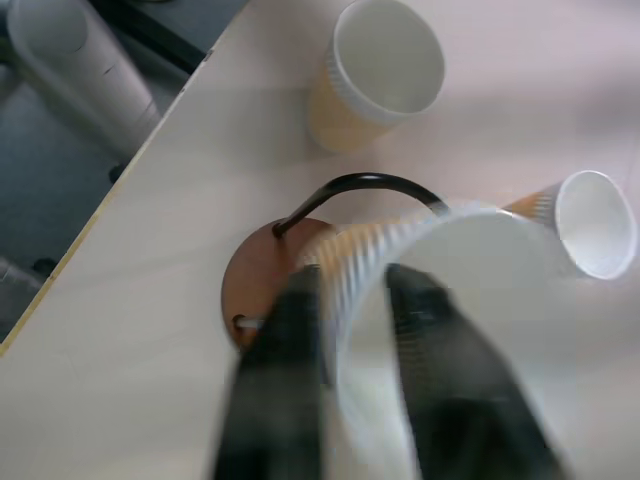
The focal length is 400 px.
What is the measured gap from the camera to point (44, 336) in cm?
21.3

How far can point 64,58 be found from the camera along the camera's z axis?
0.321 metres

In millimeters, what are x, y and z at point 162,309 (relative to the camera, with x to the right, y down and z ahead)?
(-91, 41, 233)

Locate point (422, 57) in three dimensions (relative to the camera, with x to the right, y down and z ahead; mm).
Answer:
(65, -110, 237)

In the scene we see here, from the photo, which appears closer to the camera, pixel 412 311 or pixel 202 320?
pixel 412 311

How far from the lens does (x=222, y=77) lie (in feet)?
0.889

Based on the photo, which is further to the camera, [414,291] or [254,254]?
[254,254]

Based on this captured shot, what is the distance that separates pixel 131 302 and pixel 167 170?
0.084m

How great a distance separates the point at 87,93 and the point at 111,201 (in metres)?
0.179

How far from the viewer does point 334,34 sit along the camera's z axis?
209 mm

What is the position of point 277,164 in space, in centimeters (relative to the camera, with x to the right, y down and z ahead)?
(-2.6, -5.2, 27.3)

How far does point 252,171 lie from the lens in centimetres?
26.6

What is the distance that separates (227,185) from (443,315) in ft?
0.686

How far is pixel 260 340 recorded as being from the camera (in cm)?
7.2

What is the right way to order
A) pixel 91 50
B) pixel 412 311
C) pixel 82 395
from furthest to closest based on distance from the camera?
1. pixel 91 50
2. pixel 82 395
3. pixel 412 311

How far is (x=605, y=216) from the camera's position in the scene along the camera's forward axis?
0.852 ft

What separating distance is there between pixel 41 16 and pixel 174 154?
0.177 meters

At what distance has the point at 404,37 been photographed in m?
0.242

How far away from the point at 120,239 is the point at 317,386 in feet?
0.687

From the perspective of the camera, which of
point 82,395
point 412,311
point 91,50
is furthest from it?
point 91,50

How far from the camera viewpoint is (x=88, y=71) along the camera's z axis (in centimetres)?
33.8

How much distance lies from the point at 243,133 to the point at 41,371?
0.603 feet

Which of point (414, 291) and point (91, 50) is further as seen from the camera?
point (91, 50)
